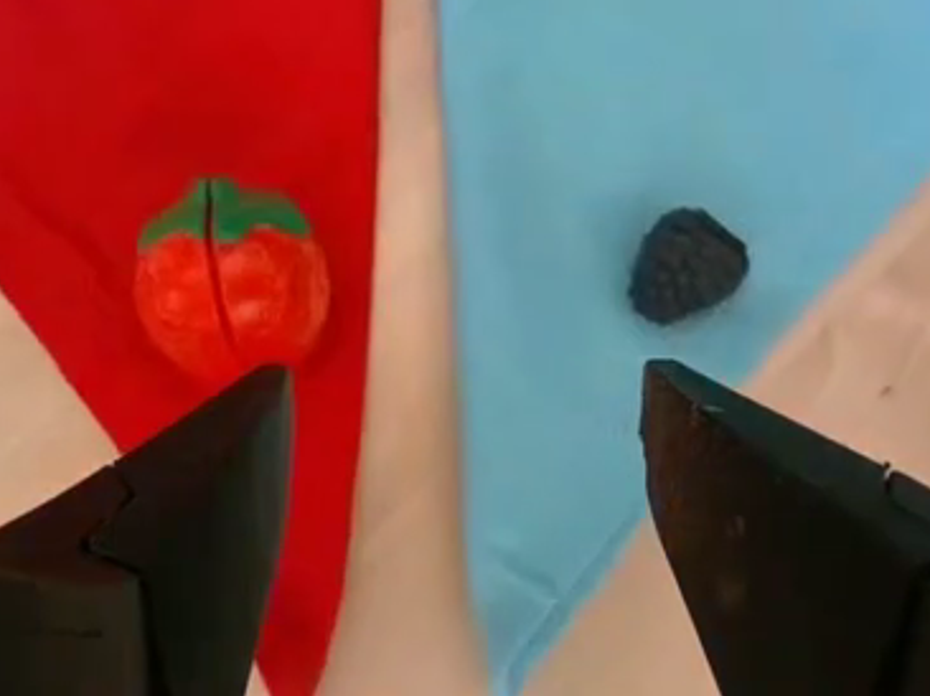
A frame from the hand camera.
> does the red toy strawberry fall within 30 mm of gripper tips
no
